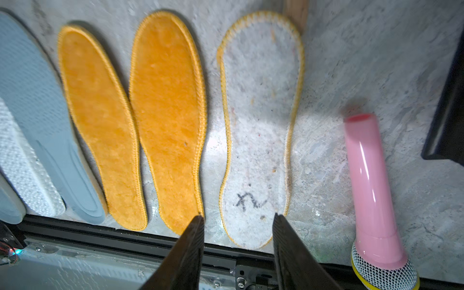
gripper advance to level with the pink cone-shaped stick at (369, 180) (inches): 1.8
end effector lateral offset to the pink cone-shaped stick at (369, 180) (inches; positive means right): +4.3
